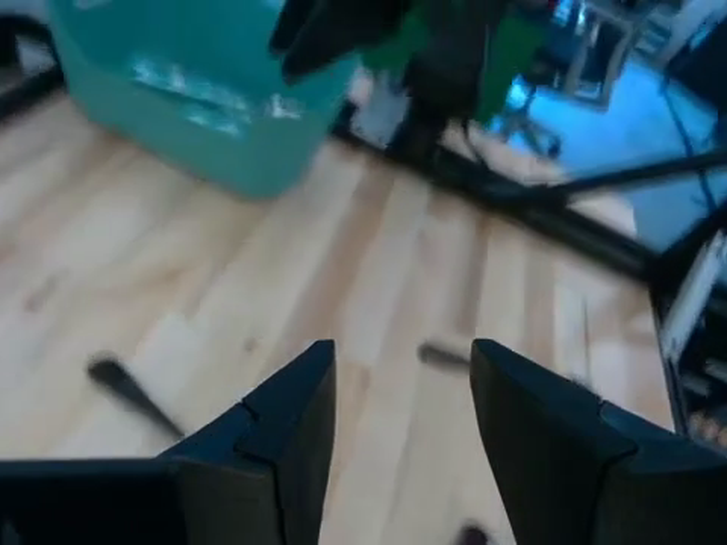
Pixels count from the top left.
camera to the surface at (197, 80) distance pls
Use metres. A rough figure will do. Number only.
0.58
What distance is the surface at (697, 267) from the camera at, in metres? A rough figure will do. Number only.
0.58
Depth-wise, which is further back, the surface at (591, 377) or the surface at (600, 53)?
surface at (600, 53)
Judging from the image, how far is the surface at (674, 423) from the surface at (627, 153), in metres? A rough figure will do. Number only.
2.85
Which of these is closer to the viewer: the surface at (627, 153) or the surface at (674, 423)?
surface at (674, 423)
is the surface at (685, 93) closer than 9 m to the camera
True or false?
True
What is the true 3D distance from the surface at (697, 267) to the surface at (685, 93), in metres? A rough figure will do. Number only.
4.09
